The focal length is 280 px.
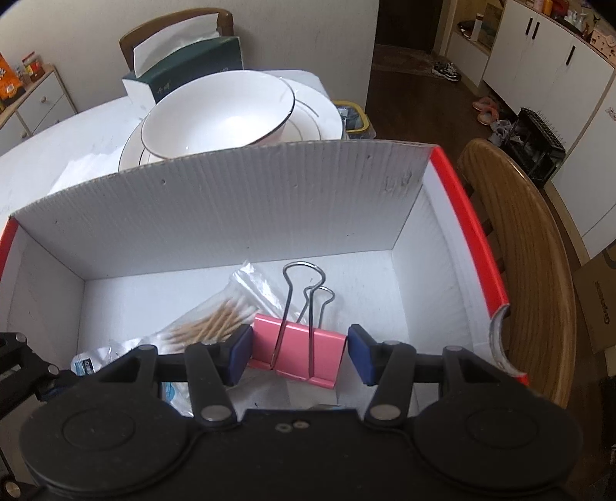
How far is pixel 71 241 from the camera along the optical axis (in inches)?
6.22

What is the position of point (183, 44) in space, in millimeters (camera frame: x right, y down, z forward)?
(-154, -283, 268)

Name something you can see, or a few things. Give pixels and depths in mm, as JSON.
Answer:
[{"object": "pink metal binder clip", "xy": [300, 357], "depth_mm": 135}, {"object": "ribbed white corrugated cardboard box", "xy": [216, 216], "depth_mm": 163}]

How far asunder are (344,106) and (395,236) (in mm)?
1091

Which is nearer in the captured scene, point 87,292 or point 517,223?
point 87,292

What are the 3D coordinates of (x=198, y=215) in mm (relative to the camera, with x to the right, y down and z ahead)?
(-61, -28, 160)

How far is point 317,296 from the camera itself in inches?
8.08

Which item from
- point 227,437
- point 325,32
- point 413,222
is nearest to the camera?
point 227,437

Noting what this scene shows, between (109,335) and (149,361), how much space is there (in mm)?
160

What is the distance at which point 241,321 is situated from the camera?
0.17 m

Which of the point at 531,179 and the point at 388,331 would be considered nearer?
the point at 388,331

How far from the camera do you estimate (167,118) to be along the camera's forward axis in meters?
0.19

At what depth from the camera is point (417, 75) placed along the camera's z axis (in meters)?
1.81

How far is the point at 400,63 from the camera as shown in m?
1.86

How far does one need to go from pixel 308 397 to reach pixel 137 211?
15.8cm

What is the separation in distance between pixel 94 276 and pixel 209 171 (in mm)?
164

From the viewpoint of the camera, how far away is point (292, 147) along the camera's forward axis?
0.416 ft

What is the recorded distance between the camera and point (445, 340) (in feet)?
0.44
